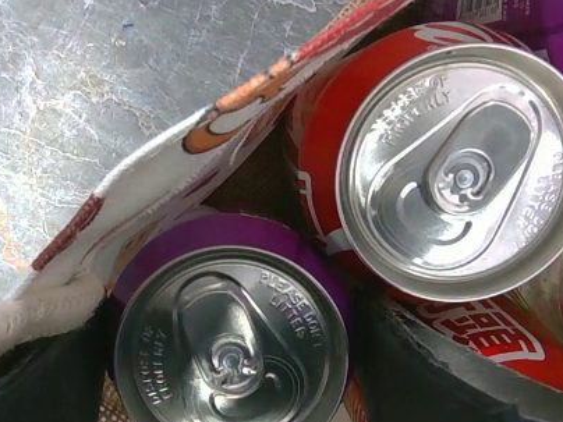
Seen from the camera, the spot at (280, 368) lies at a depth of 12.4 centimetres.
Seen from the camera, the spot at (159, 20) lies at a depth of 21.2 centimetres.
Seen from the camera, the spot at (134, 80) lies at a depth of 21.6 centimetres.
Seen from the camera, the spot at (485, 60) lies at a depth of 11.4 centimetres.
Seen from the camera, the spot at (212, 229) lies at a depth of 12.7 centimetres.
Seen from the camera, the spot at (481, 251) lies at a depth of 12.0 centimetres.
